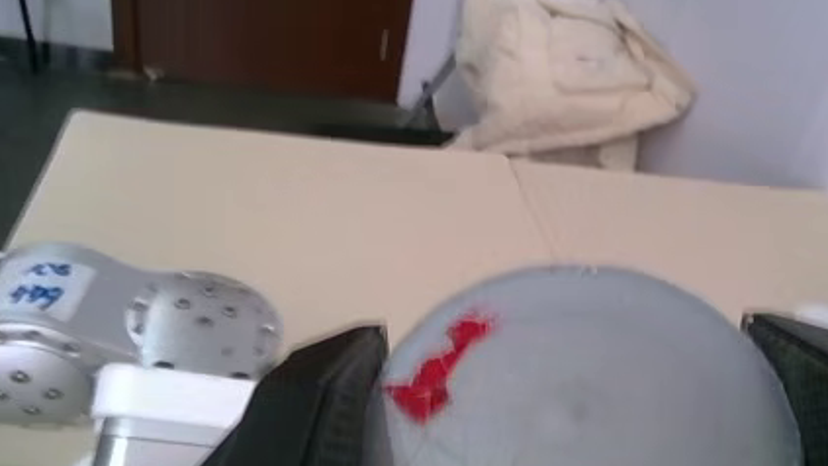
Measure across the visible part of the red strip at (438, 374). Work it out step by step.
Real span ≈ 1.5 cm
Opposite edges: (402, 408), (494, 323)
Span in pixels = √((494 - 402)² + (408 - 323)²) = 125 px
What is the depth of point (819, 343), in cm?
8.5
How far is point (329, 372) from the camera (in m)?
0.079
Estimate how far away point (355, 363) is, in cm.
8.4
